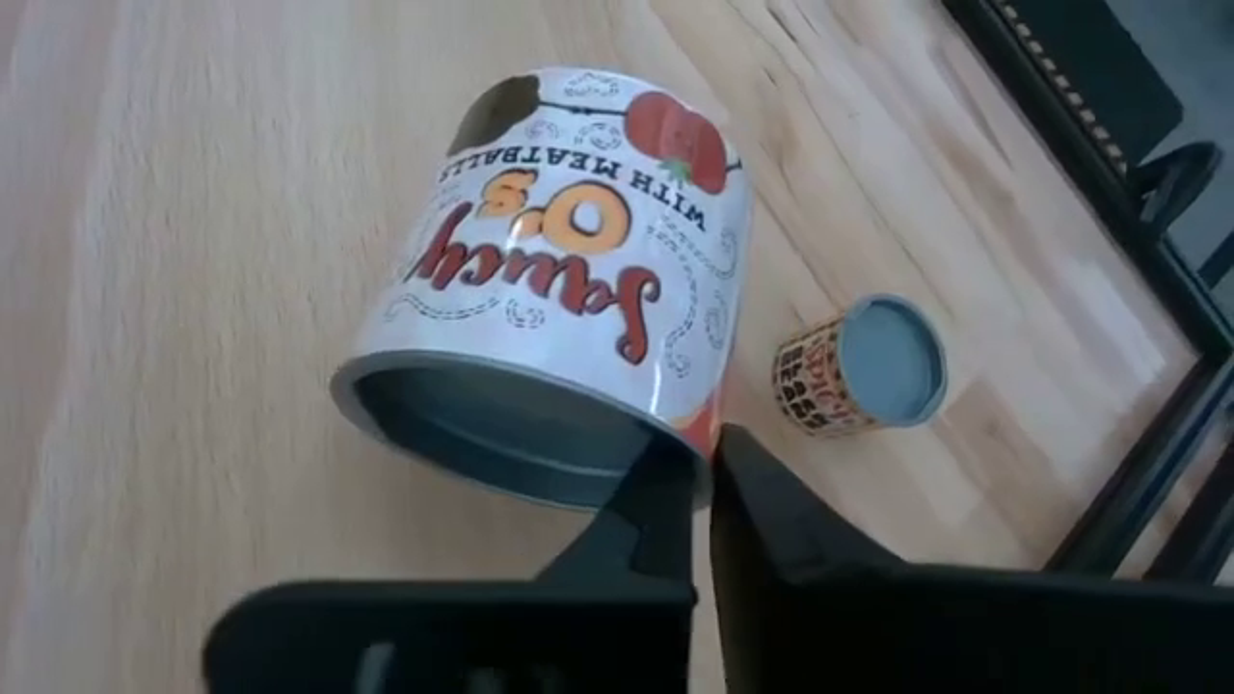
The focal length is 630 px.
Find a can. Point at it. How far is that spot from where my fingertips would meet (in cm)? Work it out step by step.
Where the fingertips would meet: pixel (689, 457), depth ≈ 10.9 cm
Can: pixel (536, 363), depth ≈ 8.6 cm
Ahead = object depth - fingertip depth = 8.6 - 10.9 = -2.3 cm
Right of the fingertips ≈ -2.3 cm
Down from the fingertips ≈ -1.7 cm
Total distance = sqrt(ahead^2 + right^2 + down^2) = sqrt((-2.3)^2 + (-2.3)^2 + (-1.7)^2) = 3.7 cm
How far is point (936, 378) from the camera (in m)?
0.30
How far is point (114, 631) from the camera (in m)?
0.23
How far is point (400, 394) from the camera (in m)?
0.12
